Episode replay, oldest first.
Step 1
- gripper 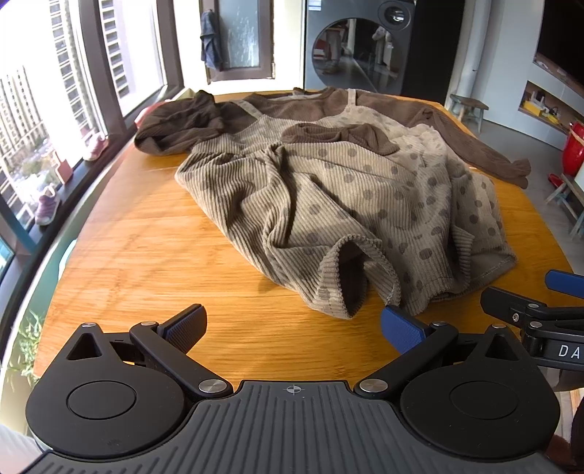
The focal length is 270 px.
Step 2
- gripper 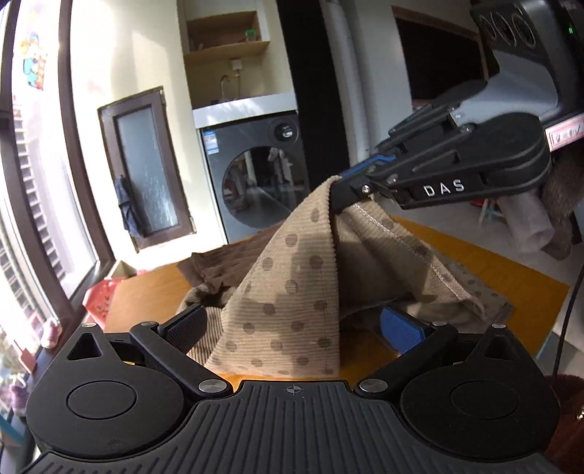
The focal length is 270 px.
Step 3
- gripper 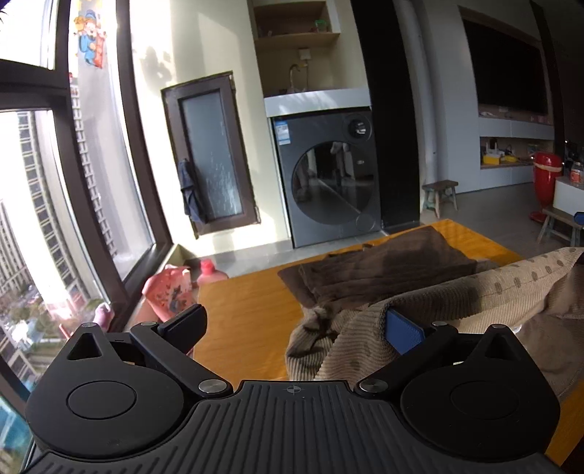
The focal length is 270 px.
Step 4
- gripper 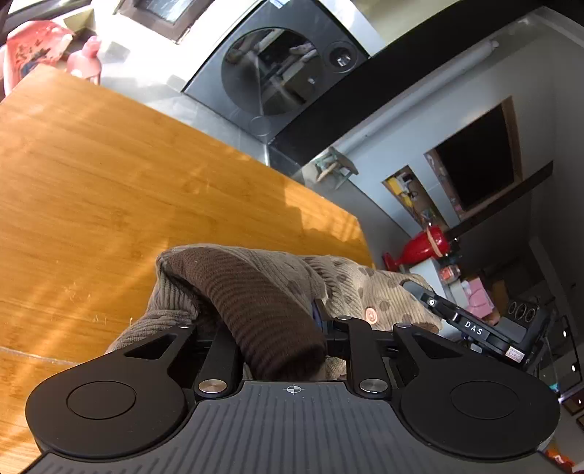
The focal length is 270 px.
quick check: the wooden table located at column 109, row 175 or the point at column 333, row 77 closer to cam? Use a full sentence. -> Checking the wooden table located at column 109, row 175 against the point at column 333, row 77, the one with less depth is the wooden table located at column 109, row 175.
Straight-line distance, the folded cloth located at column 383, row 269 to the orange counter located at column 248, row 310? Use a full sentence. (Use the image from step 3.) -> The orange counter located at column 248, row 310 lies at a distance from the folded cloth located at column 383, row 269 of about 225 mm.
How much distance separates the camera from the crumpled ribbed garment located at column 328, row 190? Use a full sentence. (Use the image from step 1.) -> The picture puts the crumpled ribbed garment located at column 328, row 190 at a depth of 253 mm.
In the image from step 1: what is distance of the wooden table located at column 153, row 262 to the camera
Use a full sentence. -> The distance from the camera to the wooden table located at column 153, row 262 is 217 mm.
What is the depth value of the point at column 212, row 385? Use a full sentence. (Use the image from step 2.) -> The point at column 212, row 385 has a depth from the camera of 60 mm.
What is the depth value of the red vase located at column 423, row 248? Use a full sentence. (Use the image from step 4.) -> The red vase located at column 423, row 248 has a depth from the camera of 1875 mm.
